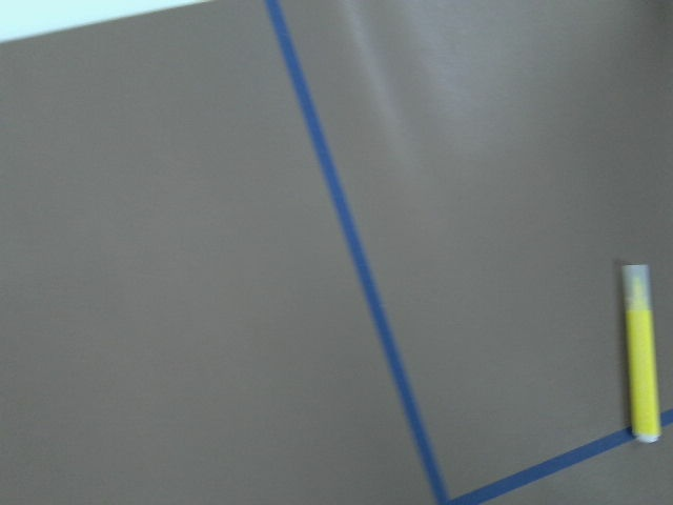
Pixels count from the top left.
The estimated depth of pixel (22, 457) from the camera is 32.6 centimetres.
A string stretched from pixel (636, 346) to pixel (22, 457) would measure 45.8 centimetres.
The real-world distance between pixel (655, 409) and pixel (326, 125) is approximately 34.2 centimetres.
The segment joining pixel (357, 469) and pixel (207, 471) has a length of 10.6 centimetres.
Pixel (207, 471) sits 34.0 centimetres from the camera.
